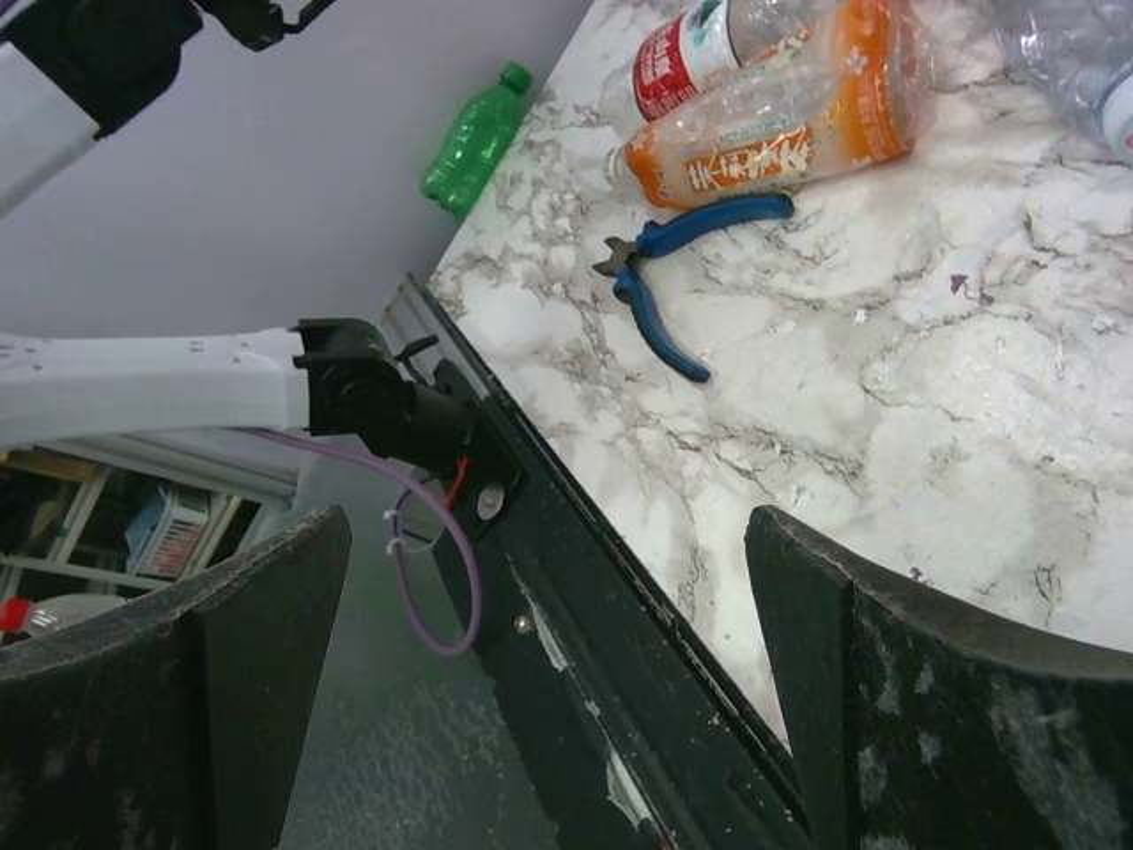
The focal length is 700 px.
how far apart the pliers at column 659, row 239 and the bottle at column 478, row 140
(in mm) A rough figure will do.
Best guess: 331 millimetres.
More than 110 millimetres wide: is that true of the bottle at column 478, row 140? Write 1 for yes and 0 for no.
0
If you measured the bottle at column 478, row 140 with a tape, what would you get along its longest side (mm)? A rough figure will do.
Best guess, 160 millimetres.
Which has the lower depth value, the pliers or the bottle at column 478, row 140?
Pretty sure it's the pliers.
